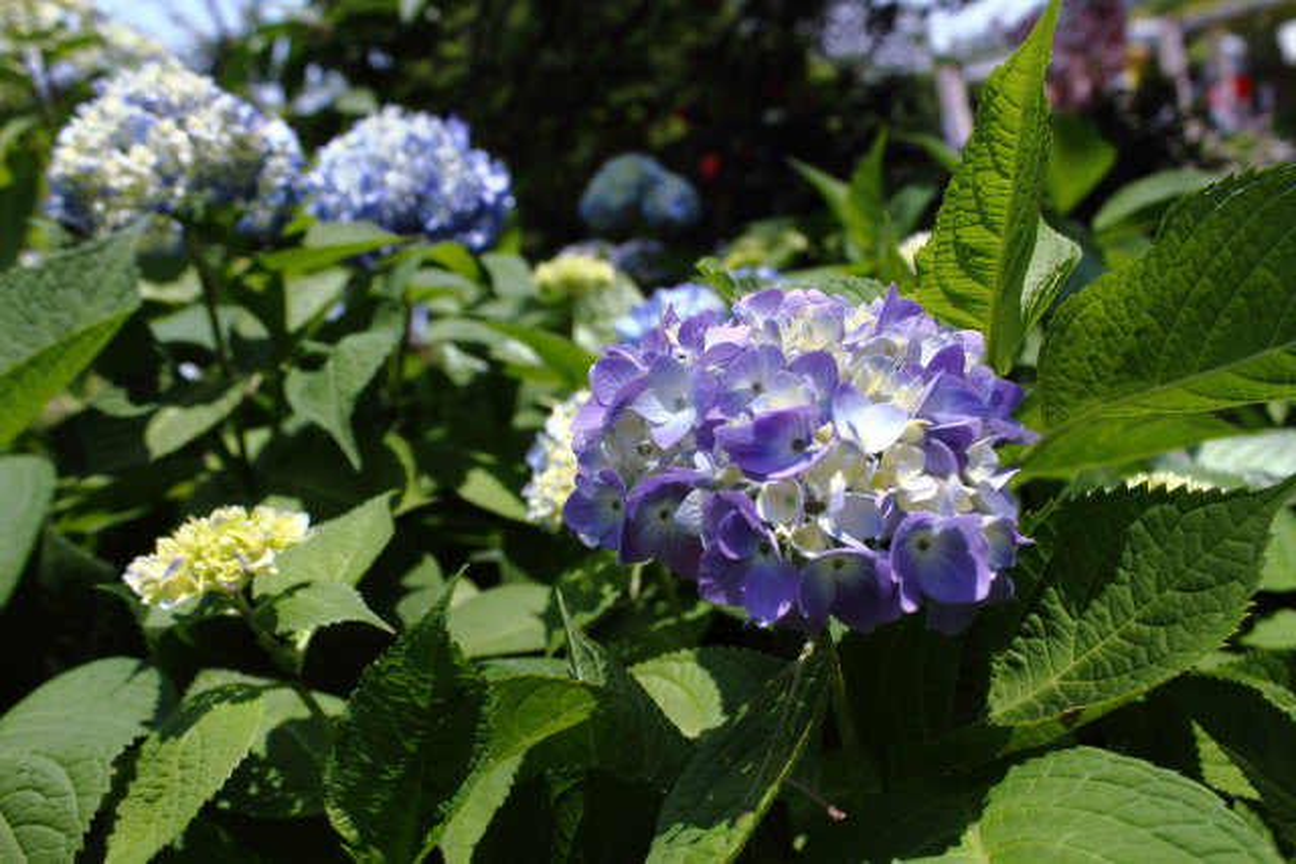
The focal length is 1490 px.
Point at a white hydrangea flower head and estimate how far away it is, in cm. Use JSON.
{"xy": [171, 154], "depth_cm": 79.0}
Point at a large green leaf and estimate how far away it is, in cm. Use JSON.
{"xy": [1066, 628], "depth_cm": 50.0}
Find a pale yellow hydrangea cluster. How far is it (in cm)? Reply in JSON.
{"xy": [215, 553], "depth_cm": 56.2}
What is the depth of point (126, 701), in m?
0.614
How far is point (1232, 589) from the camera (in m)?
0.461
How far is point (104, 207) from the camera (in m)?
0.801
